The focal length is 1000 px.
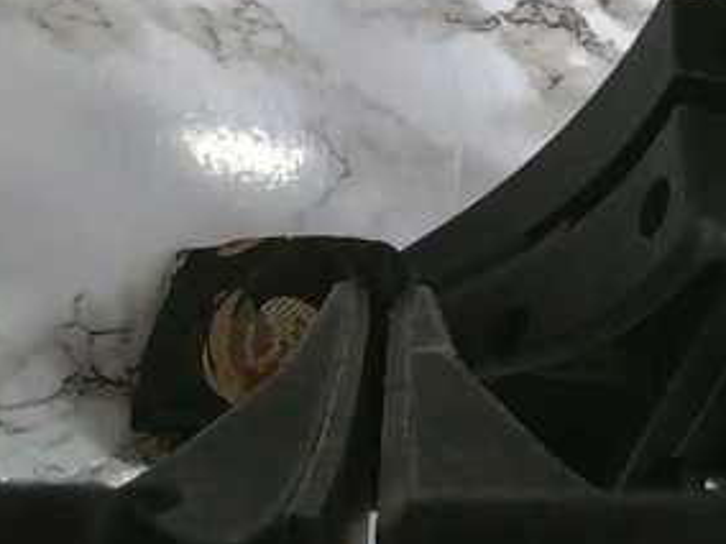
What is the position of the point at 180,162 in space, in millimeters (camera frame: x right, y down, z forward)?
(-36, -22, 201)

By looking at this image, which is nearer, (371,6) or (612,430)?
(612,430)

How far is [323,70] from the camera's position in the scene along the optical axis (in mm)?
224

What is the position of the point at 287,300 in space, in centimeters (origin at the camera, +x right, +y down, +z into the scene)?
(-1.3, 0.5, 17.9)

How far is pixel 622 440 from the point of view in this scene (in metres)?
0.14

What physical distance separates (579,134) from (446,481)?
0.269 feet

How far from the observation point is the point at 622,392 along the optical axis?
0.14m

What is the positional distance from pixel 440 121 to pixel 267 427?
16.9 cm

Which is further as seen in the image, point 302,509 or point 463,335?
point 463,335

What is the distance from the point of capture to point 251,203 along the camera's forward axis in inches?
8.42

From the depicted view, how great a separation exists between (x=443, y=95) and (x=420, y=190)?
2.5cm

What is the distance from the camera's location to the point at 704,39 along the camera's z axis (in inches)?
5.03

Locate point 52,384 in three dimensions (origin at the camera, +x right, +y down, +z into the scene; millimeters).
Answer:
(-56, 20, 188)

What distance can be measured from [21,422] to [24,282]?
2.5 centimetres

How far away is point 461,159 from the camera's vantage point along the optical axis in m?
0.26

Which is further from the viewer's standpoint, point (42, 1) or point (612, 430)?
point (42, 1)

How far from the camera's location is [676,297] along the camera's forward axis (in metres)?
0.12

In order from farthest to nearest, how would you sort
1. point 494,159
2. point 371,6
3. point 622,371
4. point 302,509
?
point 494,159
point 371,6
point 622,371
point 302,509

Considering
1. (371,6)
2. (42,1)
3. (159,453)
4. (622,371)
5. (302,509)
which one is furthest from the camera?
(371,6)

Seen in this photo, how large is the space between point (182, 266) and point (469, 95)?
0.10m

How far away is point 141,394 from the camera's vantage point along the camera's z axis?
193 millimetres

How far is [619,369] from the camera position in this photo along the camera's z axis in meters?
0.14

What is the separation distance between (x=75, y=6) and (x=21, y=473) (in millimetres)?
85
